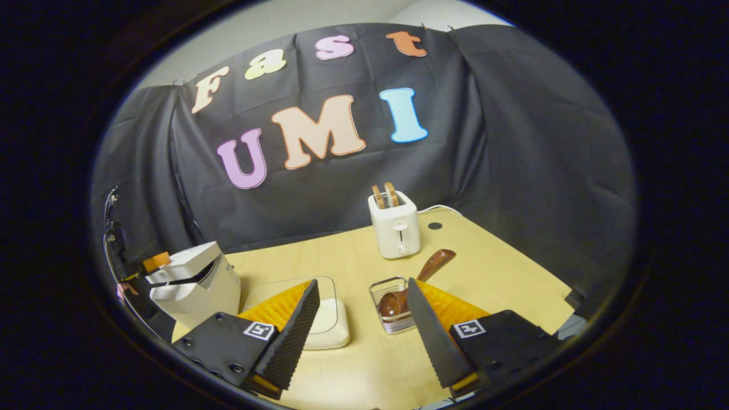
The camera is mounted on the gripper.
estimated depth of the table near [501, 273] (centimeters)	35.2
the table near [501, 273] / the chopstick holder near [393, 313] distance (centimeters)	32.8
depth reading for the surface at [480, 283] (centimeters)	35.0
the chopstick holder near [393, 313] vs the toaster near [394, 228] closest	chopstick holder
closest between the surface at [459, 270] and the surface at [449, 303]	surface at [449, 303]
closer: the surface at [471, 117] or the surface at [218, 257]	surface at [218, 257]
